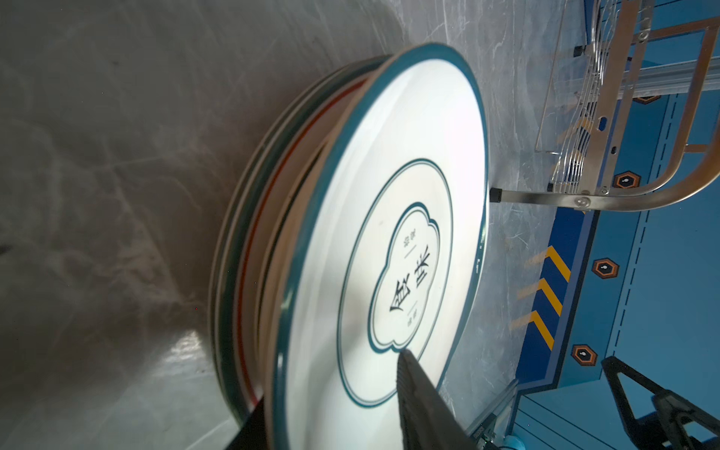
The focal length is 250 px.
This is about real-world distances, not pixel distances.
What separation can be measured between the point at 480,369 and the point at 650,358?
445 mm

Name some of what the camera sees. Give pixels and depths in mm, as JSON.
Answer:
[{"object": "top plate", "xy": [409, 136], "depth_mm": 105}]

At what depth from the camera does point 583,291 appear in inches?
24.12

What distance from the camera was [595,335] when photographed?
589mm

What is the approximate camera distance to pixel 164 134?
0.083 meters

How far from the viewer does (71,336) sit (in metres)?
0.076

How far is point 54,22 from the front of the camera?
0.063 metres

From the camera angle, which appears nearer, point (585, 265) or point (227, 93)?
point (227, 93)

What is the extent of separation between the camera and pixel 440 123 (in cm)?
12.0

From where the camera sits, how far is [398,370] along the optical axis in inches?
3.88

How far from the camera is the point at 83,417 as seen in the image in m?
0.081

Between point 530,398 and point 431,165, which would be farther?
point 530,398

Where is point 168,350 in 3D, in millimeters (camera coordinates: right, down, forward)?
(-69, 46, 95)

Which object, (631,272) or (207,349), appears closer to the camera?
(207,349)

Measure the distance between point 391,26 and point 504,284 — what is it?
0.397 m

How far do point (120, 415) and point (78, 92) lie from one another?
99mm

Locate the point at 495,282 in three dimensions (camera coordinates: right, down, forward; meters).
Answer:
(0.211, 0.084, 0.370)

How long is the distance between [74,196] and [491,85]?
0.301 m
